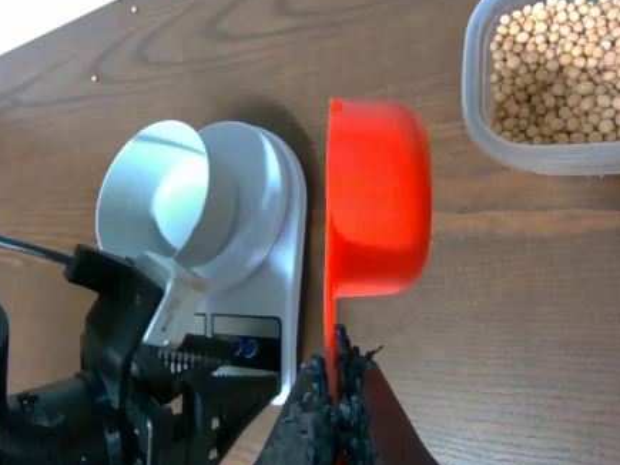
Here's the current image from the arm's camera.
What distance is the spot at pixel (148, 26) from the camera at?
55.1 centimetres

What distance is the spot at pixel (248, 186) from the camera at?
35.3 centimetres

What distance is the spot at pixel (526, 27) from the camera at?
25.3 centimetres

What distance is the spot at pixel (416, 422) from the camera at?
28.8 centimetres

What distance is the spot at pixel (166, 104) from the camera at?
49.9 centimetres

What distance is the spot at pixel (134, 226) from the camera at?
38.3 centimetres

